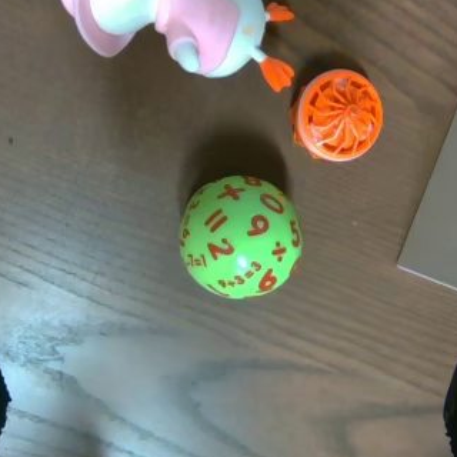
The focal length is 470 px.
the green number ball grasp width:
2.4 in
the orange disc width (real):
2.1 in
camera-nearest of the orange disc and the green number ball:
the green number ball
